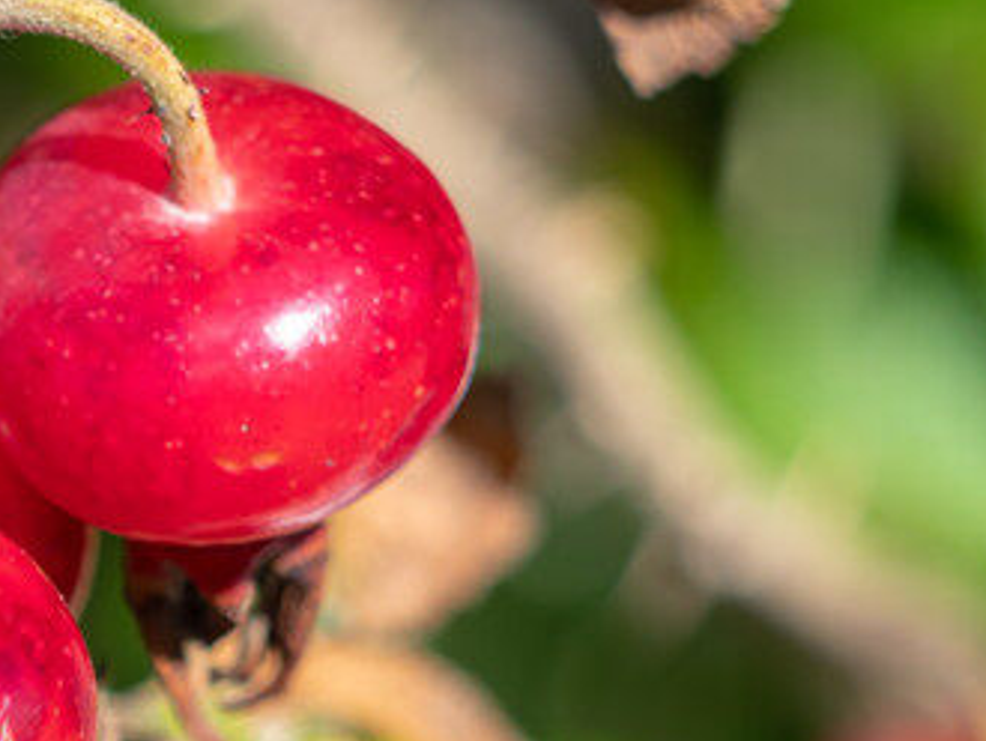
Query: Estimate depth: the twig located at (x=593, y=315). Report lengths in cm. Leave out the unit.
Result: 20
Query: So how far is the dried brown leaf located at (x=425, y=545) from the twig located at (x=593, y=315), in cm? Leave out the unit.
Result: 5
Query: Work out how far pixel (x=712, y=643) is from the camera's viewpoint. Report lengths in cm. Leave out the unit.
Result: 21
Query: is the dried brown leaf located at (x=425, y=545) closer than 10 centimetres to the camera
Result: No
